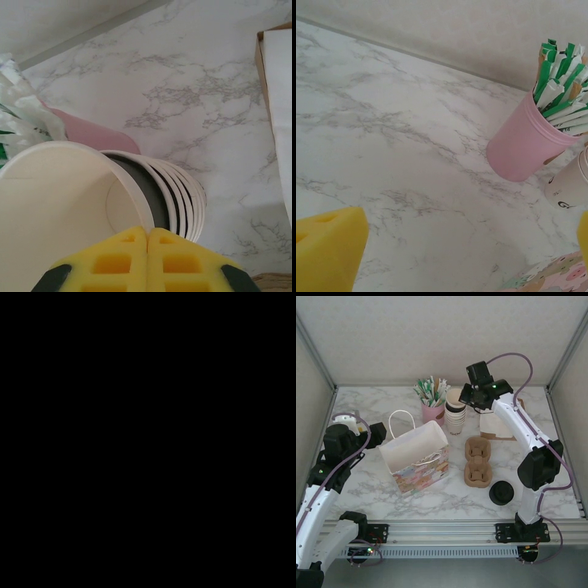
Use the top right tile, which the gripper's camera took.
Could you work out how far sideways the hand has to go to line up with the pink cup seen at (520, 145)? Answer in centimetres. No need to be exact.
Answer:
Should be 8 cm to the right.
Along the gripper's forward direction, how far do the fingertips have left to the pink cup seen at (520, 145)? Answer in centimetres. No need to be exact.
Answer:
27 cm or so.
